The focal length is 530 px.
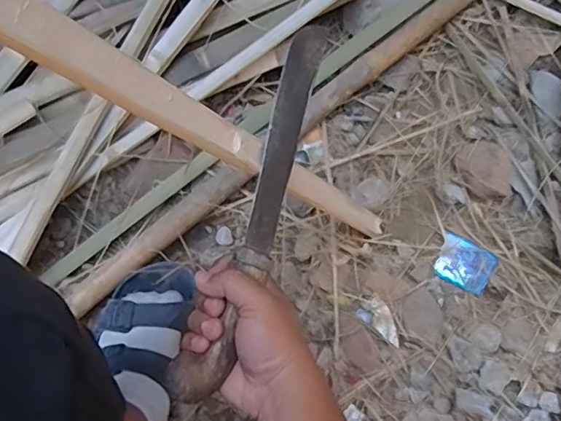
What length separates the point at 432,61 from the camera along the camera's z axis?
2.534ft

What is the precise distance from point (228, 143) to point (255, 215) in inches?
2.69

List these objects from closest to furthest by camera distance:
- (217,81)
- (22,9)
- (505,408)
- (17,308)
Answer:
(22,9)
(17,308)
(505,408)
(217,81)

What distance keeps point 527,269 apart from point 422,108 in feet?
0.86

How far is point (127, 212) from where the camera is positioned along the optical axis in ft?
2.38

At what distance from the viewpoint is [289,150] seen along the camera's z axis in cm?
45.6

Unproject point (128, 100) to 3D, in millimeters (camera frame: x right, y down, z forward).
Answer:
(-94, -68, 326)

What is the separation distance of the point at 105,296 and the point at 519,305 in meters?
0.54

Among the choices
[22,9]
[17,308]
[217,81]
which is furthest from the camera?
[217,81]

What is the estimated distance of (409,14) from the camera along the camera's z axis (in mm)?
754

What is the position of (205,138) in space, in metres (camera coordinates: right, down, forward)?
(-0.055, -0.053, 0.384)

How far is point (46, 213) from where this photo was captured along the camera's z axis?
686 mm

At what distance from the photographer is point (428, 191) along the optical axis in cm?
73.2

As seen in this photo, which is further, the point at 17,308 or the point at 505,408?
the point at 505,408

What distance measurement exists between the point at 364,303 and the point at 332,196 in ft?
0.61

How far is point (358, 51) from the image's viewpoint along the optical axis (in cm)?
74.0

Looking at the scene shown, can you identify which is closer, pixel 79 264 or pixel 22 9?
pixel 22 9

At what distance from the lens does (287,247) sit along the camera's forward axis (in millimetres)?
699

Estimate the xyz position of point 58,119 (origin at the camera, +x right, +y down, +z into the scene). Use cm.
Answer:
(-30.3, -12.4, 72.0)

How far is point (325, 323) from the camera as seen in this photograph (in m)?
0.69

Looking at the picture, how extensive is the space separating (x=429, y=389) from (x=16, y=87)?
68.4 centimetres

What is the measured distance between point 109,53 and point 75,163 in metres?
0.43
